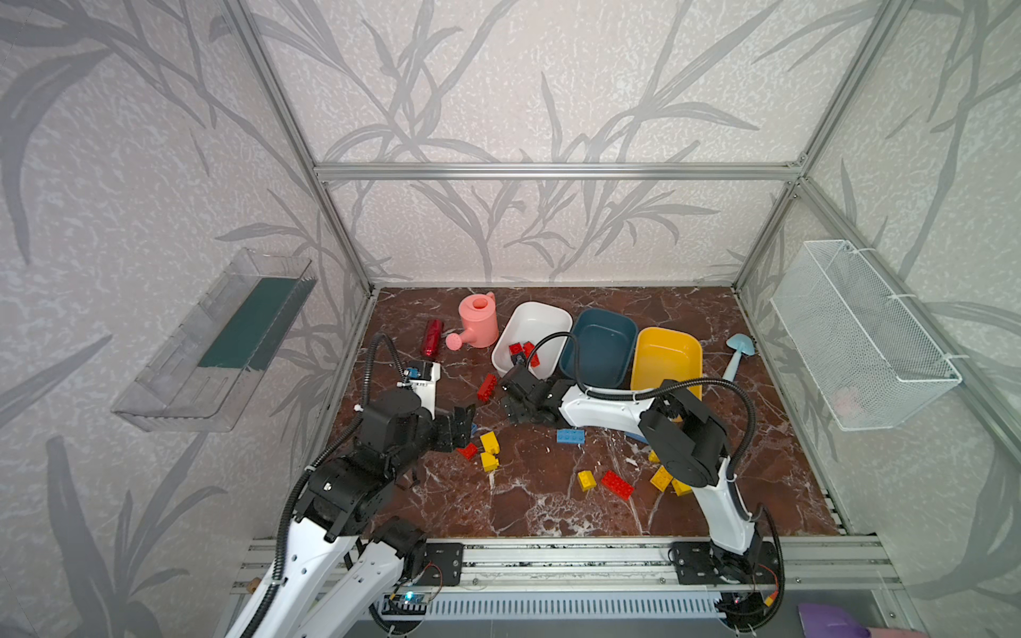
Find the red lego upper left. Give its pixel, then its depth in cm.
(484, 393), 96.5 cm
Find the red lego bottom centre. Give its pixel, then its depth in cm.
(613, 481), 83.2 cm
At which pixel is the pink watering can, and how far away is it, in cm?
(477, 312), 101.6 cm
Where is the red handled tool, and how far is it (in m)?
(432, 336), 1.063 m
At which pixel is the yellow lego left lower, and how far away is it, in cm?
(490, 463), 86.0 cm
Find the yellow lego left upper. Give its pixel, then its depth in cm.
(491, 444), 87.6 cm
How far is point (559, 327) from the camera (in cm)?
109.3
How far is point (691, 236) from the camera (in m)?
1.147
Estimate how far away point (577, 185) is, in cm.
101.8
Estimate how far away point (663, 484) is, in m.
0.841
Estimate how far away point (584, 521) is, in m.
0.804
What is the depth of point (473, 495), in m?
0.835
